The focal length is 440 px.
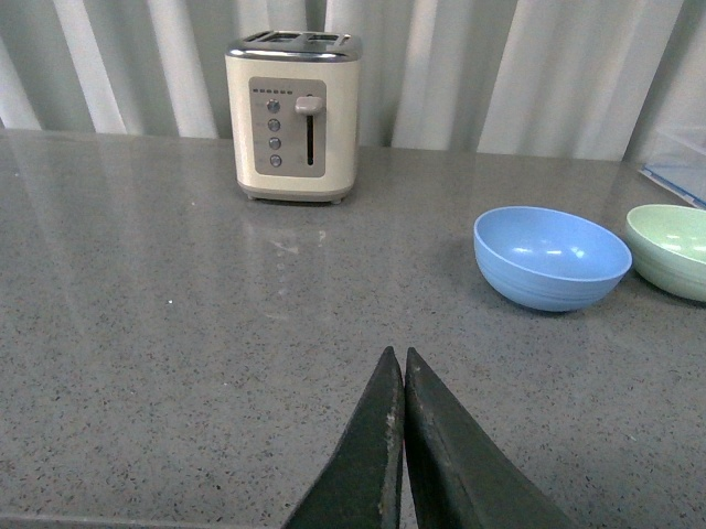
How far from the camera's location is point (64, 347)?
32.9 cm

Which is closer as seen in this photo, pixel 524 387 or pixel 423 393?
pixel 423 393

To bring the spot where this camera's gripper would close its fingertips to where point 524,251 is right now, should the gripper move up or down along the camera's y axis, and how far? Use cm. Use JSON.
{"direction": "up", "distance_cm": 4.1}

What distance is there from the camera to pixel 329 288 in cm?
41.1

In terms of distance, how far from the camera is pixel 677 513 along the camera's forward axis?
243 millimetres

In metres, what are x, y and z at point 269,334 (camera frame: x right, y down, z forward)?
(-0.066, 0.051, 0.352)

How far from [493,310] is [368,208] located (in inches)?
9.13

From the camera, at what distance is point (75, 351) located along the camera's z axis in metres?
0.327

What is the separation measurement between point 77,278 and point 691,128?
90.1 centimetres

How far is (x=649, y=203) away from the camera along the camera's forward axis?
0.626 metres

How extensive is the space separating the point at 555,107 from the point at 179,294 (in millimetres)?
690

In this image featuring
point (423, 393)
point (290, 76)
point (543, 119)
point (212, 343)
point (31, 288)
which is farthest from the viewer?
point (543, 119)

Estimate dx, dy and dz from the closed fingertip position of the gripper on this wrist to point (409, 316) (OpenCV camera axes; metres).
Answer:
(0.040, 0.018, 0.277)

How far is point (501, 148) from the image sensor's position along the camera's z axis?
0.796m

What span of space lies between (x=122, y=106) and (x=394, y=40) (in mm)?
483

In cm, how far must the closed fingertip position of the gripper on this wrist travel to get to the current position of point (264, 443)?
19.7

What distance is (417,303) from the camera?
39.6 centimetres

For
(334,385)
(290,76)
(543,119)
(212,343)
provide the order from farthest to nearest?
(543,119), (290,76), (212,343), (334,385)

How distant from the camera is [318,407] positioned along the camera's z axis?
11.53 inches

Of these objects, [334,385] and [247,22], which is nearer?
[334,385]

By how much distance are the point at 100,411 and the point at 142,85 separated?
2.223 feet

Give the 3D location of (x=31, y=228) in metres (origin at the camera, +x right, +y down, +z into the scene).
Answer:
(-0.359, -0.047, 0.487)

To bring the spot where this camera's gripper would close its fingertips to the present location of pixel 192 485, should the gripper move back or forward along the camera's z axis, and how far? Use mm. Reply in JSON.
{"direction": "forward", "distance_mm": 142}

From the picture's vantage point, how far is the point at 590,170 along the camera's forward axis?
0.736 metres

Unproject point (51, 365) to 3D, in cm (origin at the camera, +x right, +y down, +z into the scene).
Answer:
(-21.7, 6.8, 31.4)

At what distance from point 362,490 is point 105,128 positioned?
0.910 meters

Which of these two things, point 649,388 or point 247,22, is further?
point 247,22
